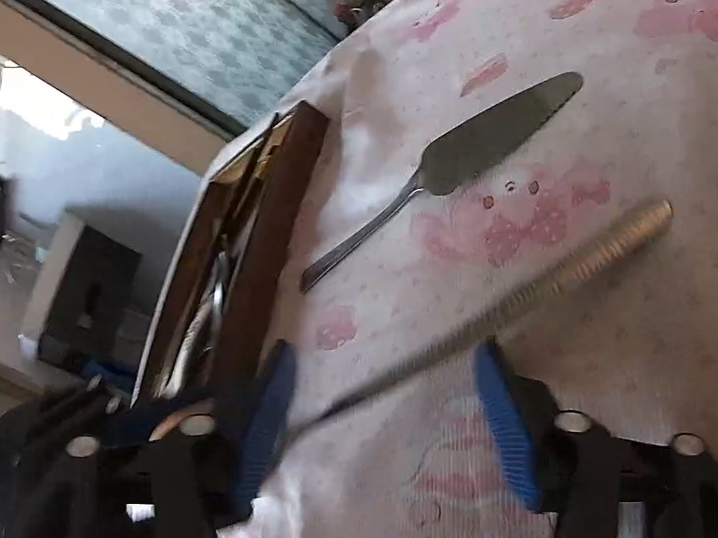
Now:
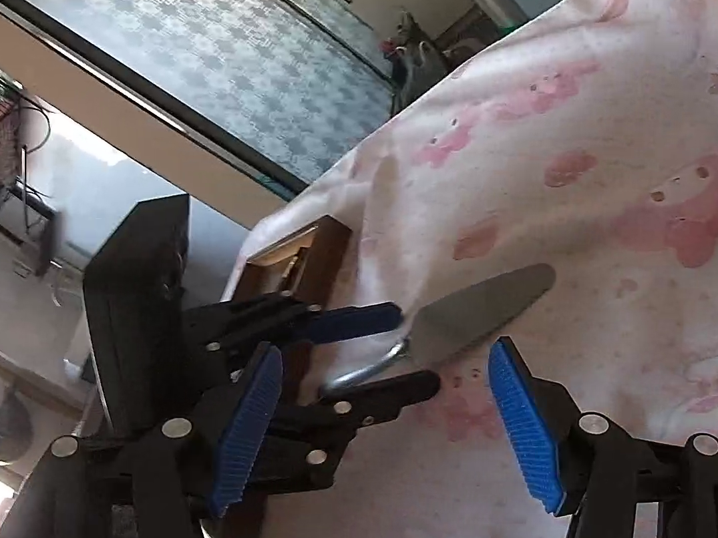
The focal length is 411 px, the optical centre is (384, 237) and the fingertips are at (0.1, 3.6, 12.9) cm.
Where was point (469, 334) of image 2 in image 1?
[495, 152]
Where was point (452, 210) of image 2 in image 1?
[449, 64]
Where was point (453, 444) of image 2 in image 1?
[498, 269]
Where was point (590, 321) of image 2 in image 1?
[633, 99]
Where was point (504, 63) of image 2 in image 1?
out of view
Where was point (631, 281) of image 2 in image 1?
[668, 59]
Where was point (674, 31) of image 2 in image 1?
out of view
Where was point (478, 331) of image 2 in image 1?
[504, 146]
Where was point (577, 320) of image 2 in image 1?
[619, 103]
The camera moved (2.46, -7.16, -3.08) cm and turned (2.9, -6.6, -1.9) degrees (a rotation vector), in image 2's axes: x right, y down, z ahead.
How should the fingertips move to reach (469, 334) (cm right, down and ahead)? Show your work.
Same point in image 1: (495, 152)
Lens distortion: small
Without the rotation = (495, 152) rotated by (-2.9, 6.6, 1.9) degrees = (549, 175)
Disparity in y = 175 - 334 = -159 px
Pixels from centre = 175 - 237 = -62 px
Depth = (focal length × move down - pixels from centre × move ahead) / disparity = (411 × (-7.16) - (-62) × (-3.08)) / (-159) = (-2942.76 - 190.96) / (-159) = -3133.72 / (-159) = 19.7 cm
Right of the camera ≈ 4.3 cm
Down from the camera ≈ 4.8 cm
From the fingertips = (right, down, depth) - fingertips = (4.3, 4.8, 19.7) - (0.1, 3.6, 12.9) = (4.2, 1.2, 6.8) cm
Between the fingers? no
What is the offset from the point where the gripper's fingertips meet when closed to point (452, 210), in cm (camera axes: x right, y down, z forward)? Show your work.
Same point in image 1: (449, 64)
Lens distortion: too large to triangulate
Estimated depth ≈ 25.1 cm
Right of the camera = (x - centre x) × depth / focal length = (452 - 384) × 25.1 / 411 = 4.2 cm
Down from the camera = (y - centre y) × depth / focal length = (210 - 237) × 25.1 / 411 = -1.6 cm
From the fingertips = (right, down, depth) - fingertips = (4.2, -1.6, 25.1) - (0.1, 3.6, 12.9) = (4.1, -5.2, 12.2) cm
Between the fingers? no
